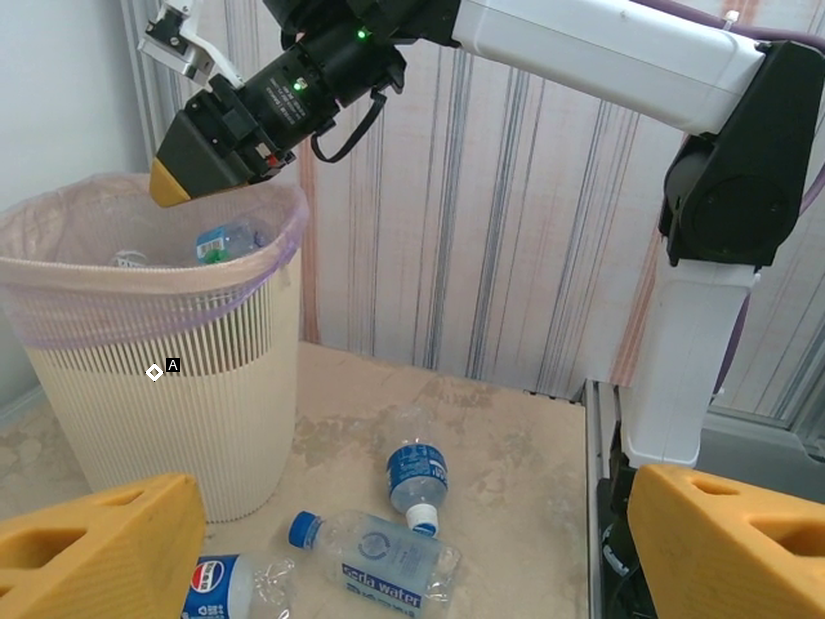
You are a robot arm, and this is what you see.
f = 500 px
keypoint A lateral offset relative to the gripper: left: 21 cm
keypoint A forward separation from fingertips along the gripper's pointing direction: 27 cm
